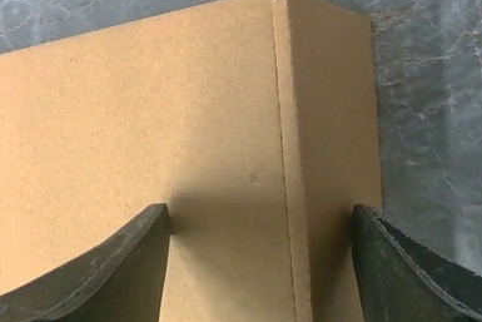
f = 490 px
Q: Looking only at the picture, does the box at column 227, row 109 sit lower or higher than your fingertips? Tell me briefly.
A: In the picture, the box at column 227, row 109 appears higher than the fingertips.
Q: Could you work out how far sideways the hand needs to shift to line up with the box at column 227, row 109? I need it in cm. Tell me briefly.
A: 0.9 centimetres left.
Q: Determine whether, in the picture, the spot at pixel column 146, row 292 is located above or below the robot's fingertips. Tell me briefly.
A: In the picture, the spot at pixel column 146, row 292 is below the robot's fingertips.
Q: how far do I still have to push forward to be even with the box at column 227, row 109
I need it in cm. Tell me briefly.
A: Roughly 1.3 centimetres ahead of the tips.
